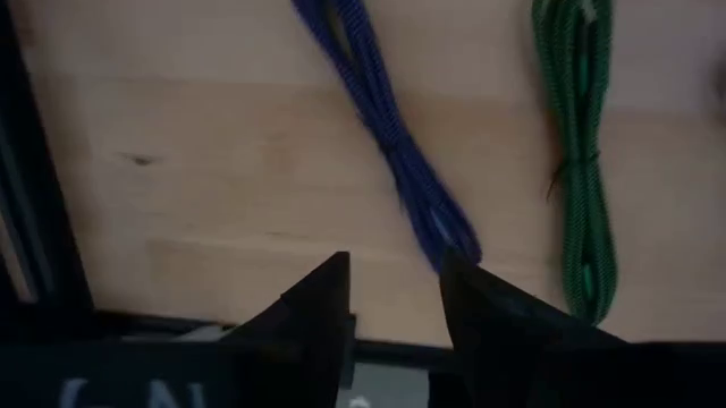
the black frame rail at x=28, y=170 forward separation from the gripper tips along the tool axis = 11.3 cm
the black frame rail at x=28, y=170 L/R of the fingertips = left
